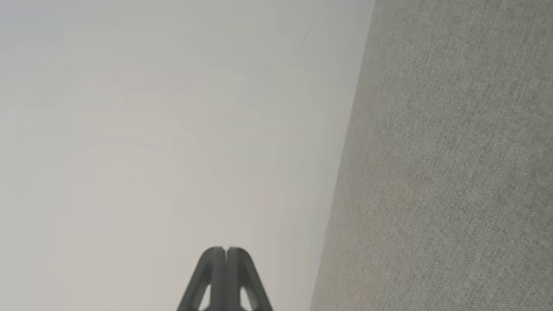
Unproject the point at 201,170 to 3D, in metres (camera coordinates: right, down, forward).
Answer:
(-0.098, 0.020, 0.526)

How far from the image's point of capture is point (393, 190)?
0.289 metres

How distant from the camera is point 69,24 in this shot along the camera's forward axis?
43.5 cm

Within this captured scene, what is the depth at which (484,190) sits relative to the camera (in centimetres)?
19.6

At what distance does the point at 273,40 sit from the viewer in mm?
495

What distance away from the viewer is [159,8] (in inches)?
17.94

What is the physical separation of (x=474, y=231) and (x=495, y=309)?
0.036 m

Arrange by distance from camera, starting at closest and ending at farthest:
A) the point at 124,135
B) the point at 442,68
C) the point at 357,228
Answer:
the point at 442,68
the point at 357,228
the point at 124,135

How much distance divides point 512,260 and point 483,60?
92 millimetres

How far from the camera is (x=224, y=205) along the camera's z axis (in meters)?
0.549

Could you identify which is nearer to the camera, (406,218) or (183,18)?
(406,218)

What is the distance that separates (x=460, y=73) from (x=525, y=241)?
9.2 centimetres

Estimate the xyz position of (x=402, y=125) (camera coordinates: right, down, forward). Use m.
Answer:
(0.082, -0.019, 0.283)

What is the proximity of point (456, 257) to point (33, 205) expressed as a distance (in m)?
0.489

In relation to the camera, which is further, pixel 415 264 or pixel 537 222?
pixel 415 264

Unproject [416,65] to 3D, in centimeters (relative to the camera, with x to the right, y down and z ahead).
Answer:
(8.6, -5.5, 27.0)

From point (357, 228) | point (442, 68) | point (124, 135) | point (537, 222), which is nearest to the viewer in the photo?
point (537, 222)

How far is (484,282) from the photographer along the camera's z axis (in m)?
0.193

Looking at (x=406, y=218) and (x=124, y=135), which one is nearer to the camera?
(x=406, y=218)

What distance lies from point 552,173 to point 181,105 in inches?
15.92

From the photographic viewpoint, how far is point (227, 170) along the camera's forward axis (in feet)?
1.751

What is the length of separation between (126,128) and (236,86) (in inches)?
5.70

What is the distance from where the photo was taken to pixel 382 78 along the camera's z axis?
12.82 inches
